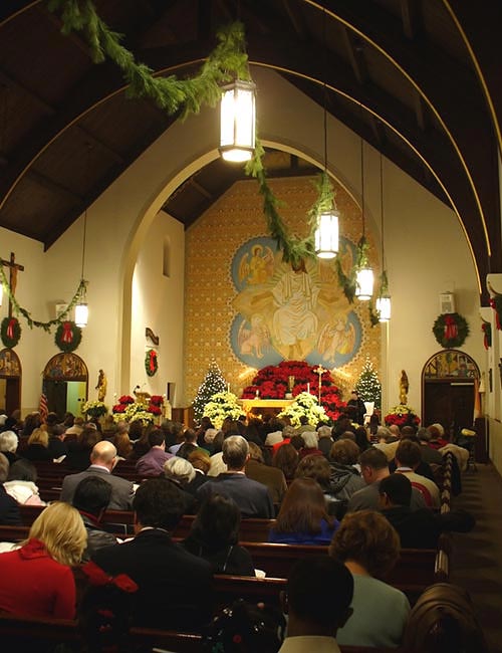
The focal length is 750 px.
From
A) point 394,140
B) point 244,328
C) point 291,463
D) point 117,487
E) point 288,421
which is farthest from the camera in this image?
point 244,328

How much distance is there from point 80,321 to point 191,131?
18.2 feet

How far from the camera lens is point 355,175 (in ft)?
58.1

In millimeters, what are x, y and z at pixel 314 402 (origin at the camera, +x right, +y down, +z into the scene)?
(1122, 1334, 13133)

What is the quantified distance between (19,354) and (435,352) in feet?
32.8

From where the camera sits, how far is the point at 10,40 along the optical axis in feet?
44.9

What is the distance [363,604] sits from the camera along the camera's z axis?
2.49 meters

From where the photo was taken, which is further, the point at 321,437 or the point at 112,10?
the point at 112,10

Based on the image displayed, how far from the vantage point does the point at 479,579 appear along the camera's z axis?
19.0 ft

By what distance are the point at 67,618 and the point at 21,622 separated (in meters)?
0.40

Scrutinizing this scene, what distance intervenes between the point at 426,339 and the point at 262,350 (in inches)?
224

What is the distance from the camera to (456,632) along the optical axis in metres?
1.69

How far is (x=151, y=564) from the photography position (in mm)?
2914

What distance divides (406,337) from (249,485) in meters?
12.9

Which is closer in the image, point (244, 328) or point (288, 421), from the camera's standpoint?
point (288, 421)

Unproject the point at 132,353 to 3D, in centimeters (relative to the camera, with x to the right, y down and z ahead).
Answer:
(-312, 70, 1959)

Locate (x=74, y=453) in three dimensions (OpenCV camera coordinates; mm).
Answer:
(-1851, 1334, 7836)

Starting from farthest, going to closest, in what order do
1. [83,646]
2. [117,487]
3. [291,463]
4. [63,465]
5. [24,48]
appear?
[24,48], [63,465], [291,463], [117,487], [83,646]

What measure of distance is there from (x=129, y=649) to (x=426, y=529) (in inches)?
95.7

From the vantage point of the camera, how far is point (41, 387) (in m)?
19.1

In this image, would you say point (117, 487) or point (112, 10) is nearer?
point (117, 487)

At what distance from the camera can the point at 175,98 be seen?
554 cm

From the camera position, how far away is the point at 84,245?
19188mm
